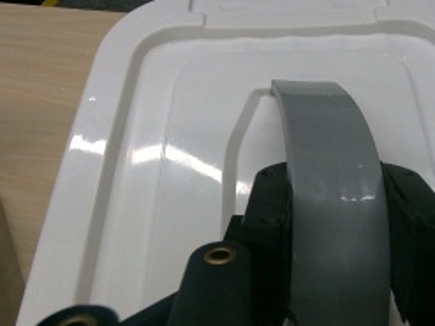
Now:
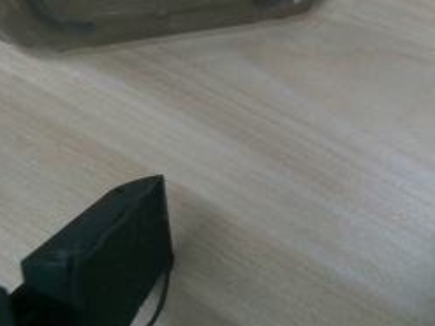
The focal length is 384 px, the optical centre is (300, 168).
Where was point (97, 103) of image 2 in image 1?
out of view
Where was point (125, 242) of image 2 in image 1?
on the gripper
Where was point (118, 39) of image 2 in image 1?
out of view
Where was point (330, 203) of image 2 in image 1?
out of view
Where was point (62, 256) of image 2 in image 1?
on the gripper
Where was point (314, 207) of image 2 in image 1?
out of view
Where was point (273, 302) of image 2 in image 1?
out of view
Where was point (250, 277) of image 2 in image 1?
out of view
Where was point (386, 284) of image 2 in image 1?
out of view
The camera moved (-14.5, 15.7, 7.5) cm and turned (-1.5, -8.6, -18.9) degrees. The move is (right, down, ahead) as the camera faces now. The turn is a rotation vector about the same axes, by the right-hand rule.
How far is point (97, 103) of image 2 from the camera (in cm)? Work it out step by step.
Same point in image 1: out of view, so can't triangulate
Depth ~ 12.4 cm
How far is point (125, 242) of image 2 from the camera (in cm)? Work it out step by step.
Same point in image 1: it moves with the camera, so can't triangulate
Depth ~ 6.8 cm
